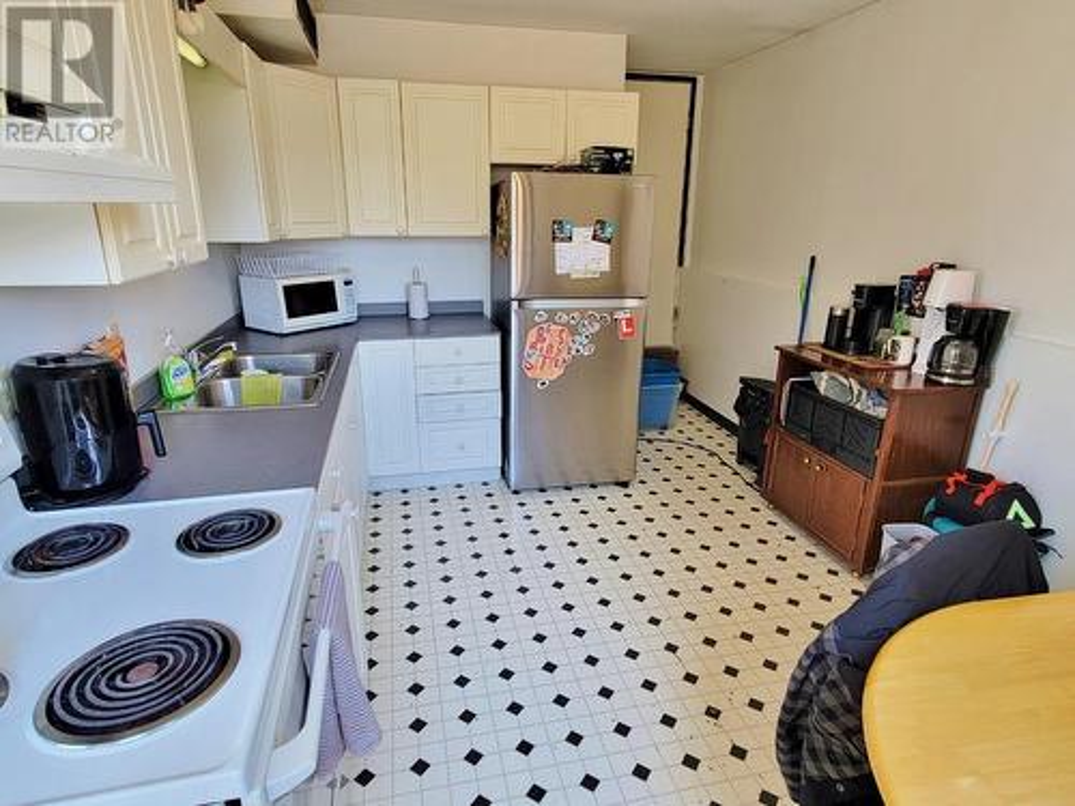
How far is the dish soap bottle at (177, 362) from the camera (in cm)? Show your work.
Edge pixels: (165, 329), (180, 401)
Actual span ~ 26.1 cm
Apparent span = sqrt((180 - 165)**2 + (401 - 329)**2) = 74 px
Focal length ~ 600 px
Distance from the camera = focal length * actual span / apparent span = 600 * 26.1 / 74 = 211.6 cm
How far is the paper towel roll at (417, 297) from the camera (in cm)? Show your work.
Edge pixels: (416, 279), (419, 320)
Actual span ~ 23.7 cm
Apparent span = sqrt((419 - 416)**2 + (320 - 279)**2) = 41 px
Distance from the camera = focal length * actual span / apparent span = 600 * 23.7 / 41 = 346.8 cm
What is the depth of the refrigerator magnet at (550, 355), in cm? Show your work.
Edge pixels: (543, 322), (543, 389)
Actual span ~ 33.8 cm
Apparent span = 389 - 322 = 67 px
Distance from the camera = focal length * actual span / apparent span = 600 * 33.8 / 67 = 302.7 cm
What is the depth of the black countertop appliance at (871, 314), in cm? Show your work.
Edge pixels: (875, 283), (866, 355)
Actual span ~ 33.3 cm
Apparent span = sqrt((875 - 866)**2 + (355 - 283)**2) = 73 px
Distance from the camera = focal length * actual span / apparent span = 600 * 33.3 / 73 = 273.7 cm
